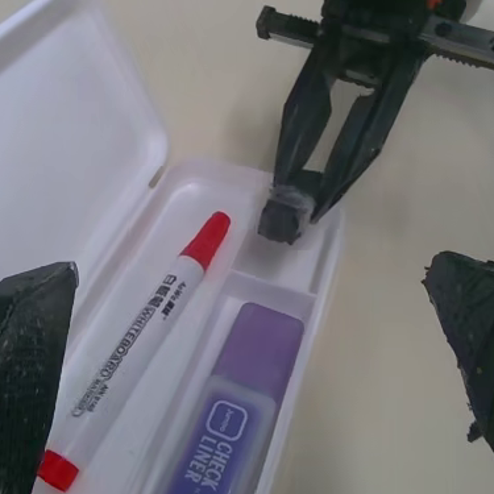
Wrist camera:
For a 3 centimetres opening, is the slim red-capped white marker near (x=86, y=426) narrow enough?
yes

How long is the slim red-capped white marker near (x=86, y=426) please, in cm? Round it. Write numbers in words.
thirteen centimetres

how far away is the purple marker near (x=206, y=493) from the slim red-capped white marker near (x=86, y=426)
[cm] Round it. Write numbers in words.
five centimetres

